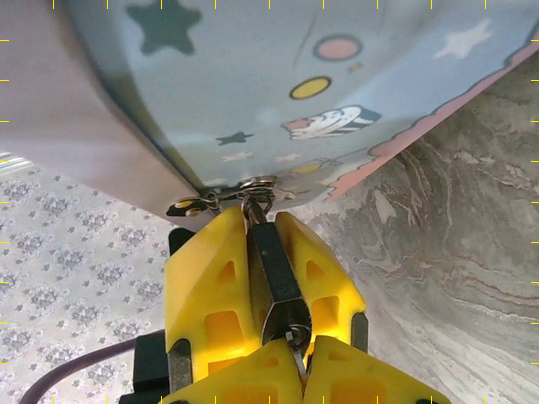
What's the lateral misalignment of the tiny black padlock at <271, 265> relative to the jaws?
0.8 cm left.

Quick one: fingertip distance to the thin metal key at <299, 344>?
0.8 cm.

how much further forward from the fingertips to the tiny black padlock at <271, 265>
0.9 cm.

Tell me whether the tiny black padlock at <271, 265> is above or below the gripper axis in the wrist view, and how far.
2.3 cm up.

